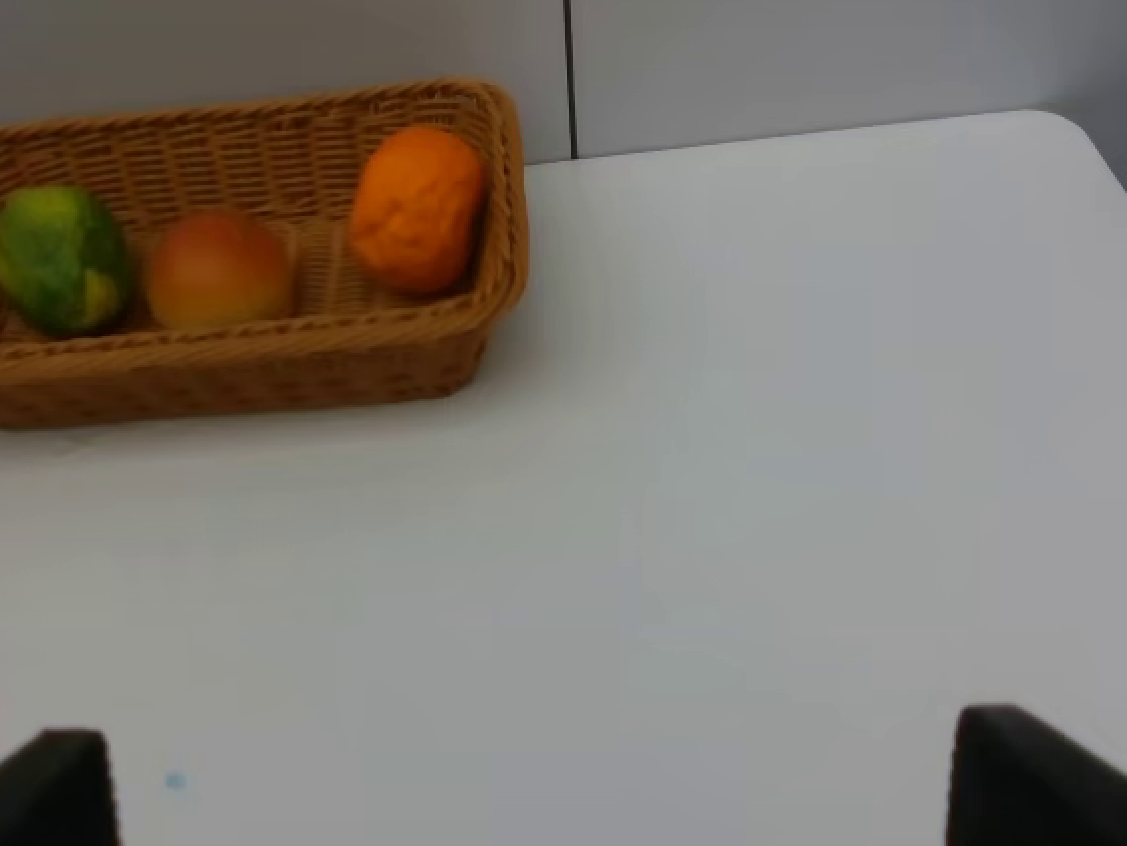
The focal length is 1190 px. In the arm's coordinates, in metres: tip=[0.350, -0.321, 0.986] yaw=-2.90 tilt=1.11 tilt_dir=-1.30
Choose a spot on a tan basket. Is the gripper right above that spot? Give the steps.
Tan basket: pixel (217, 370)
Going straight down, the gripper lands: below the picture
Offset right in the picture ≈ -0.136 m
Offset up in the picture ≈ 0.315 m
Picture right, in the arm's axes = (cos(yaw), sin(yaw)) = (cos(-2.90), sin(-2.90)) = (-0.971, -0.239)
Picture up, in the arm's axes = (-sin(yaw), cos(yaw)) = (0.239, -0.971)
Move = offset right × picture right + offset up × picture up = -0.136 × (-0.971, -0.239) + 0.315 × (0.239, -0.971) = (0.207, -0.273) m
Target = tip + move = (0.350, -0.321) + (0.207, -0.273) = (0.557, -0.594) m
Distance to move = √(0.207² + (-0.273)²) = 0.343 m
Lined up (within 0.02 m)? 0.343 ≥ 0.02, so no
